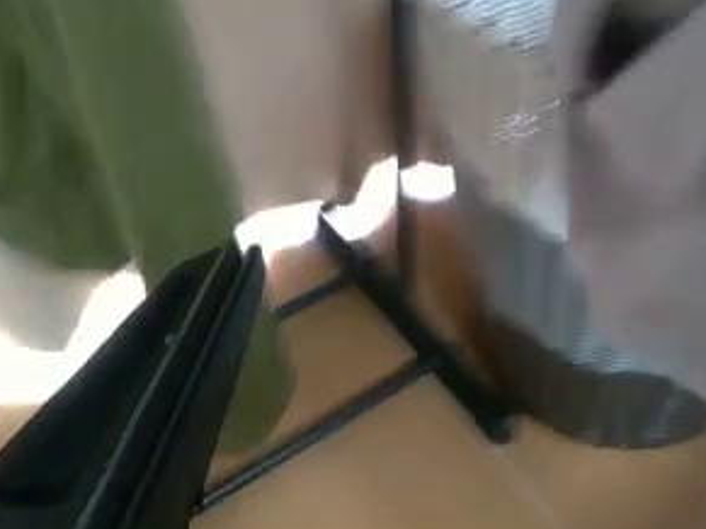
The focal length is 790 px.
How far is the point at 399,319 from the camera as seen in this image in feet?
3.215

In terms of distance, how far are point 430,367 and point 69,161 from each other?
542 mm

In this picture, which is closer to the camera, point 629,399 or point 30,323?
point 629,399

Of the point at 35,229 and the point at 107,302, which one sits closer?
the point at 35,229

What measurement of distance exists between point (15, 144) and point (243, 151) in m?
0.485

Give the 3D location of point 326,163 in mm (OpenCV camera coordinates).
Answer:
(-29, -127, 1033)

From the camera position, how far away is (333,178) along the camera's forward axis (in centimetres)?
105.6

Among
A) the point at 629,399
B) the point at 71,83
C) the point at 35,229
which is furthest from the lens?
the point at 629,399

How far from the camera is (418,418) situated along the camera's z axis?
0.897m

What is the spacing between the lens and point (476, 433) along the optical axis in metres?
0.879

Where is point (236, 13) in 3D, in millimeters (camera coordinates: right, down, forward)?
(-110, -248, 832)

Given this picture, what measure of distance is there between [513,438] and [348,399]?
0.634 ft

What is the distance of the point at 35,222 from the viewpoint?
0.535 metres

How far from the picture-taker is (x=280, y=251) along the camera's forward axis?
105.6cm

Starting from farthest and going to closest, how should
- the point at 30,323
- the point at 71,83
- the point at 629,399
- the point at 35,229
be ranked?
1. the point at 30,323
2. the point at 629,399
3. the point at 35,229
4. the point at 71,83

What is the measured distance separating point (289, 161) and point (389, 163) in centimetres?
14.9

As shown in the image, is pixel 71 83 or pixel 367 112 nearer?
pixel 71 83

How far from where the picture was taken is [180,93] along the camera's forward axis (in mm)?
377

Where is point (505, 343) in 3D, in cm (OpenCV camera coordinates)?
(16.2, 8.3, 82.7)

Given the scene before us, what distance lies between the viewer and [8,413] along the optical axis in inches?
37.18

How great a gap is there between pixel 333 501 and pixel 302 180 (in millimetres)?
403

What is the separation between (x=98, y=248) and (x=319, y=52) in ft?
1.458

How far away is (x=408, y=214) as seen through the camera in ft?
3.455
